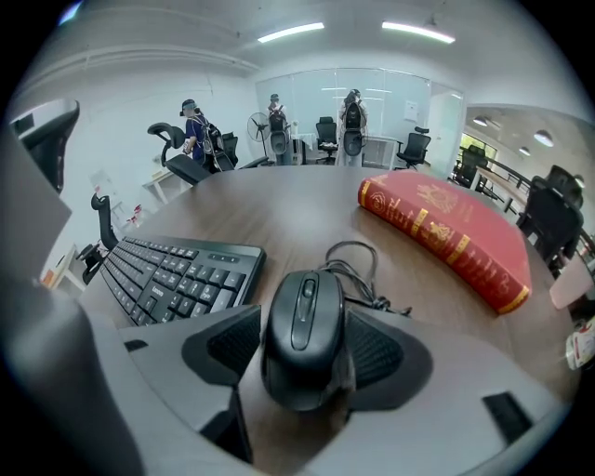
[request] Estimate depth: the keyboard at x=172, y=274. Answer in a sentence.
[reply] The range from the camera to the keyboard at x=172, y=274 is 12.5 cm.
[request] i need the depth for the spot at x=394, y=246
Answer in a sentence.
[reply] The range from the camera to the spot at x=394, y=246 is 16.1 cm.
[request] Which one is more distant from the lens: the spot at x=369, y=183 or the spot at x=253, y=300? Answer in a sentence.
[reply] Looking at the spot at x=369, y=183 and the spot at x=253, y=300, the one further back is the spot at x=369, y=183.
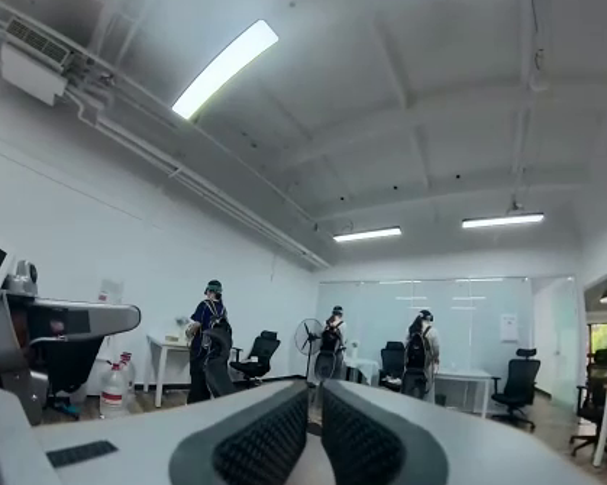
[request] Estimate depth: the spot at x=358, y=327. Answer in a sentence.
[reply] The range from the camera to the spot at x=358, y=327 is 410.4 cm.
[request] i need the depth for the spot at x=255, y=290
Answer in a sentence.
[reply] The range from the camera to the spot at x=255, y=290 is 384.2 cm.
[request] Which one is more distant from the lens: the spot at x=417, y=228 or the spot at x=141, y=394? Answer in a sentence.
[reply] Looking at the spot at x=417, y=228 and the spot at x=141, y=394, the one further back is the spot at x=417, y=228.
